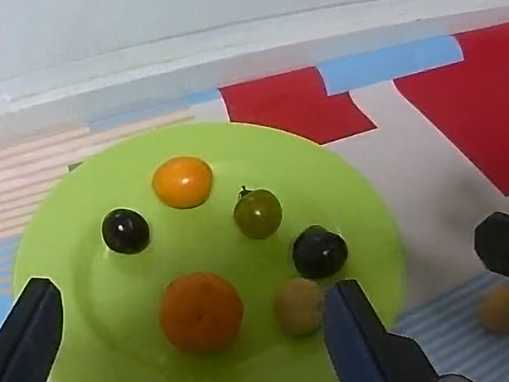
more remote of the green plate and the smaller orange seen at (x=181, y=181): smaller orange
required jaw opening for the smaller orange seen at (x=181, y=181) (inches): 1.5
